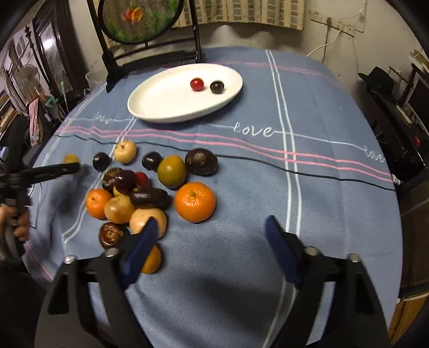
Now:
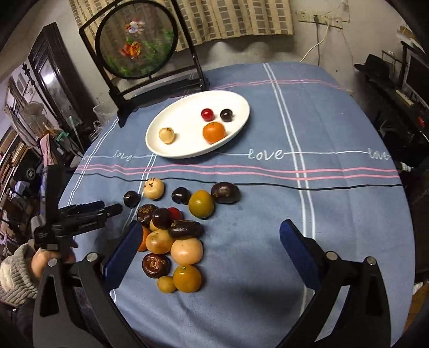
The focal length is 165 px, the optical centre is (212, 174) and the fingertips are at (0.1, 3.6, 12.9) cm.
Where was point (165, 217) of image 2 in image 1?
[130, 181]
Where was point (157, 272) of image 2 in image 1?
[112, 245]
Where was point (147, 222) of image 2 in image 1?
[111, 186]
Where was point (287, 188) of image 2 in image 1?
[273, 167]
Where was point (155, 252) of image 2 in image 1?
[114, 220]
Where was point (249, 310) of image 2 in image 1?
[217, 305]
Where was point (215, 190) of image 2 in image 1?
[189, 156]
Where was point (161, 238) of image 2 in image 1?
[121, 204]
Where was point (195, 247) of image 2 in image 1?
[158, 219]
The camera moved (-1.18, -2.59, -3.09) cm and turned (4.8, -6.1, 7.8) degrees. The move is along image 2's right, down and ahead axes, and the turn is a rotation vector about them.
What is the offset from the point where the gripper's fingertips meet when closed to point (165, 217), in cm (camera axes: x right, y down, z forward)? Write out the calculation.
In image 1: (130, 181)
Lens distortion: too large to triangulate
Depth ≈ 22.1 cm
Right of the camera ≈ -6.7 cm
Down from the camera ≈ 6.0 cm
Offset = (right, down, depth) - fingertips = (-6.7, 6.0, 22.1) - (0.1, 3.6, 12.9) = (-6.8, 2.4, 9.2) cm
Is that point where the fingertips would close? no
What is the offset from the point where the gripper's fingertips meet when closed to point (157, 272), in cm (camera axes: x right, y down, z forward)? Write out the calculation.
In image 1: (112, 245)
Lens distortion: too large to triangulate
Depth ≈ 19.6 cm
Right of the camera ≈ -7.9 cm
Down from the camera ≈ 14.0 cm
Offset = (right, down, depth) - fingertips = (-7.9, 14.0, 19.6) - (0.1, 3.6, 12.9) = (-8.0, 10.4, 6.7) cm
Is that point where the fingertips would close? no
